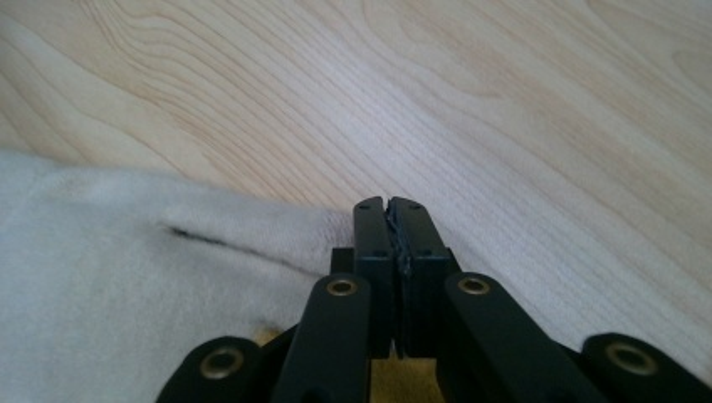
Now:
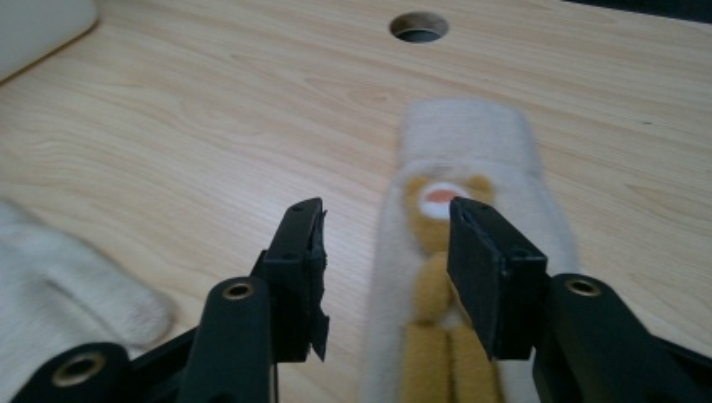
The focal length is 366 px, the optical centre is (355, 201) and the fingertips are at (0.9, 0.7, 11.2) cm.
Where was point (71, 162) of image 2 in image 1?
[182, 64]
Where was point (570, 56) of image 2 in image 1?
out of view
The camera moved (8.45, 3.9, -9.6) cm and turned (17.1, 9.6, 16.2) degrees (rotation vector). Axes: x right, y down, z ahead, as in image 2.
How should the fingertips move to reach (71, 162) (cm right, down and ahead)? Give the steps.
In image 1: (182, 64)
Lens distortion: small
With the camera's turn undone = (182, 64) rotated by (-17.1, -9.6, -16.2) degrees = (92, 234)
Disparity in y = 234 - 162 = 72 px
Pixels from centre = 234 - 201 = 33 px
Depth = (focal length · move down - pixels from centre · move ahead) / disparity = (366 · 3.9 - 33 · (-9.6)) / 72 = (1427.4 - (-316.8)) / 72 = 1744.2 / 72 = 24.2 cm
Right of the camera ≈ -19.0 cm
Down from the camera ≈ -2.6 cm
Offset = (right, down, depth) - fingertips = (-19.0, -2.6, 24.2) - (0.9, 0.7, 11.2) = (-19.9, -3.3, 13.0) cm
Would the fingertips close on that exact spot? no
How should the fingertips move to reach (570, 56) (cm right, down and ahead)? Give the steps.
In image 1: out of view, so can't triangulate
Depth by eye ≈ 27.1 cm
Right of the camera ≈ 16.1 cm
Down from the camera ≈ -10.8 cm
Offset = (right, down, depth) - fingertips = (16.1, -10.8, 27.1) - (0.9, 0.7, 11.2) = (15.2, -11.5, 15.9) cm
Would the fingertips close on that exact spot? no
